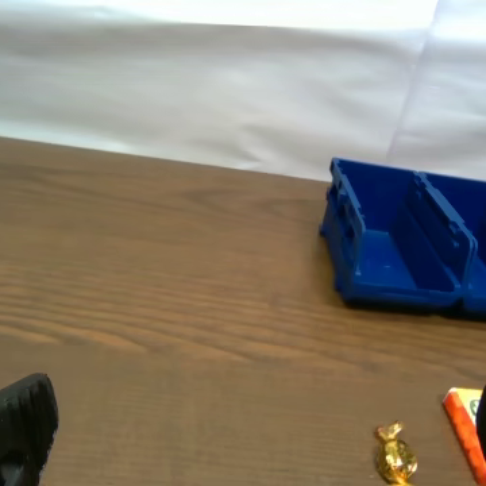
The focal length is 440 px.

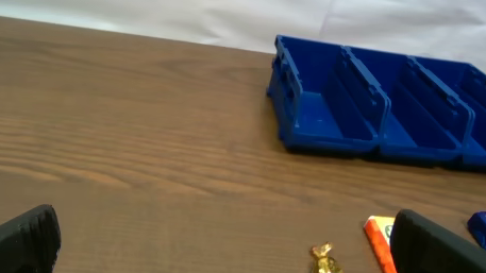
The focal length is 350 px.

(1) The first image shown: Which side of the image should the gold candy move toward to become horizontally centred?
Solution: left
